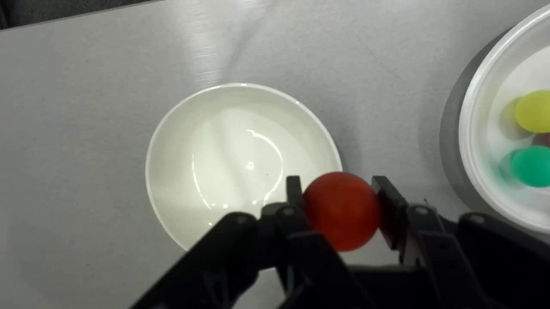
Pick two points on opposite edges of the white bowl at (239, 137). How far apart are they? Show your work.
Actual size ≈ 16.7 cm
Edges: (149, 198), (308, 109)
Apparent size = √((308 − 149)² + (198 − 109)²) = 182 px
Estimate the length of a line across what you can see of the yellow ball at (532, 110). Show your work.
Actual size ≈ 3.6 cm
Edges: (532, 92), (532, 131)
Apparent size = 131 − 92 = 39 px
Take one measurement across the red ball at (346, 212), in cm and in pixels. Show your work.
Actual size ≈ 3.8 cm
Edges: (314, 180), (371, 236)
Apparent size = √((371 − 314)² + (236 − 180)²) = 80 px
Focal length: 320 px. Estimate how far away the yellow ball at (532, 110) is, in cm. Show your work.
Distance = focal length × actual size ÷ apparent size = 320 × 3.6 ÷ 39 = 29.5 cm
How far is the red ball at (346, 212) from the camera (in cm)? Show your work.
Distance = focal length × actual size ÷ apparent size = 320 × 3.8 ÷ 80 = 15.2 cm
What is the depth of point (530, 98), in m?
0.28
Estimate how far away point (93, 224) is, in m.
0.39
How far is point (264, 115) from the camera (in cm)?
31.8
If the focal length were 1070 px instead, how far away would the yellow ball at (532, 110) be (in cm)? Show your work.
Distance = focal length × actual size ÷ apparent size = 1070 × 3.6 ÷ 39 = 98.8 cm
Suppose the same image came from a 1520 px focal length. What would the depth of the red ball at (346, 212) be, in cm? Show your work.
Distance = focal length × actual size ÷ apparent size = 1520 × 3.8 ÷ 80 = 72.2 cm
